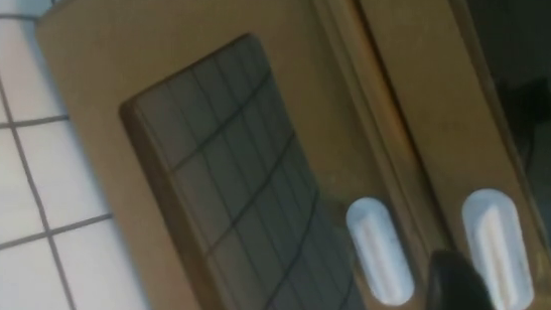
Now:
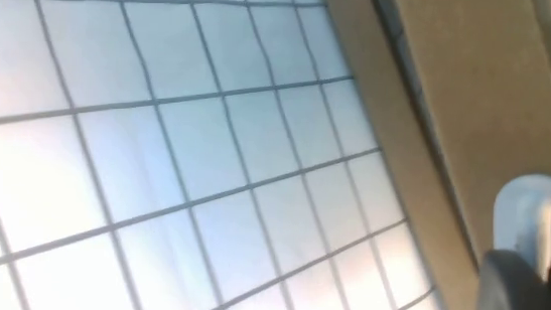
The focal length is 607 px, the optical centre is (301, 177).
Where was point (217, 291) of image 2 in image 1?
out of view
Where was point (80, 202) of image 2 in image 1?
out of view
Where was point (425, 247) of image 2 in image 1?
out of view
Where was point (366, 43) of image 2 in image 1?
[103, 180]
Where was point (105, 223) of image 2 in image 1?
out of view
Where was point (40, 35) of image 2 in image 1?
out of view
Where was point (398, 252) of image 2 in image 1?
out of view
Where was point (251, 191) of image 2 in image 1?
out of view
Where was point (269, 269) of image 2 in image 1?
out of view
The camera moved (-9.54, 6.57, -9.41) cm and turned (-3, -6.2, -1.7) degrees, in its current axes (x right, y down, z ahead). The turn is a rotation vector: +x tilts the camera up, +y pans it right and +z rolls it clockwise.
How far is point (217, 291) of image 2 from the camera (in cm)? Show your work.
Same point in image 1: out of view, so can't triangulate
Estimated depth ≈ 28.4 cm
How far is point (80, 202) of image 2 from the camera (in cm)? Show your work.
Same point in image 1: out of view, so can't triangulate
Estimated depth ≈ 24.9 cm
